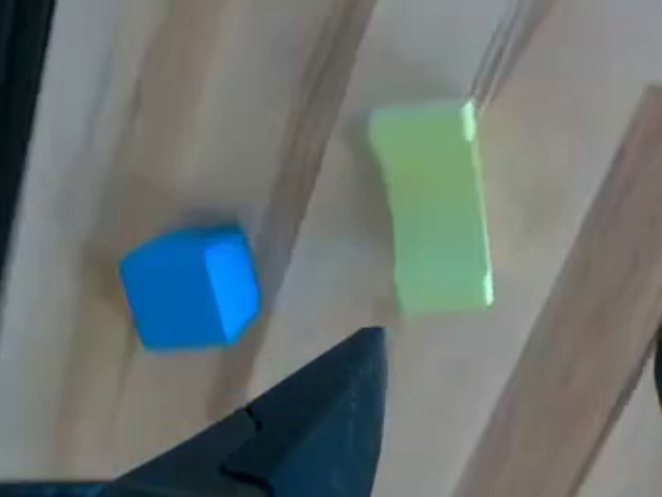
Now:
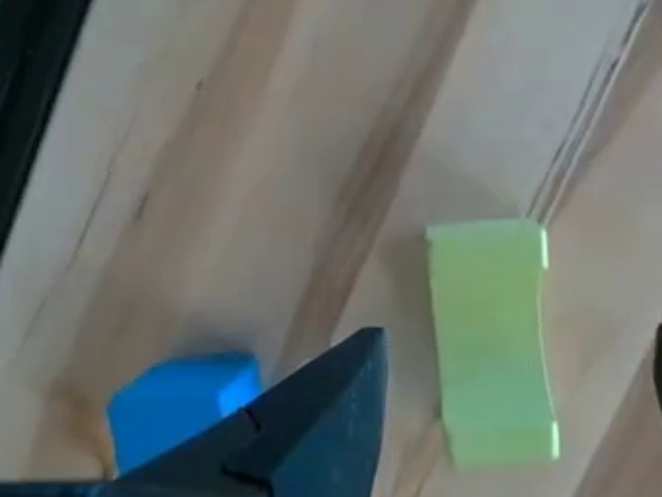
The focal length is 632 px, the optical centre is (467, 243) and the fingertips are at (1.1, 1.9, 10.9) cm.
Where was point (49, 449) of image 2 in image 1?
[88, 306]
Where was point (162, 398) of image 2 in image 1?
[168, 265]
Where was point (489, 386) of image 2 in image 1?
[435, 246]
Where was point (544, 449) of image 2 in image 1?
[479, 296]
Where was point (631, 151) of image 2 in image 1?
[565, 29]
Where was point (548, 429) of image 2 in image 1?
[482, 279]
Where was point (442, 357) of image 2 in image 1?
[396, 226]
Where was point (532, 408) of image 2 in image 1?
[468, 259]
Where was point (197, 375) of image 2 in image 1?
[194, 245]
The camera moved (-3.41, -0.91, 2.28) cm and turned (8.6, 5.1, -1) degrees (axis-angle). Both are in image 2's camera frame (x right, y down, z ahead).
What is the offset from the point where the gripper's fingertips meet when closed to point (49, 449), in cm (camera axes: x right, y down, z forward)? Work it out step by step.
Match in image 1: (88, 306)
Lens distortion: small
Without the rotation = (88, 306) rotated by (-8.6, -5.1, 1) degrees = (-7, 403)
Parallax in x = -7 - 49 = -56 px
Pixels from centre = -7 - 467 = -474 px
Depth = (focal length · move right - pixels from centre · move ahead) / parallax = (632 · (-3.41) - (-474) · 2.28) / (-56) = (-2155.12 - (-1080.72)) / (-56) = -1074.4 / (-56) = 19.2 cm
Right of the camera ≈ -12.9 cm
Down from the camera ≈ 6.4 cm
From the fingertips = (right, down, depth) - fingertips = (-12.9, 6.4, 19.2) - (1.1, 1.9, 10.9) = (-14.0, 4.5, 8.3) cm
Between the fingers? no
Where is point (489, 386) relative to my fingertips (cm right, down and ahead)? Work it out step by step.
Match in image 1: (435, 246)
Lens distortion: small
Without the rotation = (435, 246) rotated by (-8.6, -5.1, 1) degrees = (376, 341)
Parallax in x = 376 - 489 = -113 px
Pixels from centre = 376 - 467 = -91 px
Depth = (focal length · move right - pixels from centre · move ahead) / parallax = (632 · (-3.41) - (-91) · 2.28) / (-113) = (-2155.12 - (-207.48)) / (-113) = -1947.64 / (-113) = 17.2 cm
Right of the camera = (x - centre x) · depth / focal length = (489 - 467) · 17.2 / 632 = 0.6 cm
Down from the camera = (y - centre y) · depth / focal length = (386 - 243) · 17.2 / 632 = 3.9 cm
From the fingertips = (right, down, depth) - fingertips = (0.6, 3.9, 17.2) - (1.1, 1.9, 10.9) = (-0.5, 2.0, 6.3) cm
Between the fingers? no
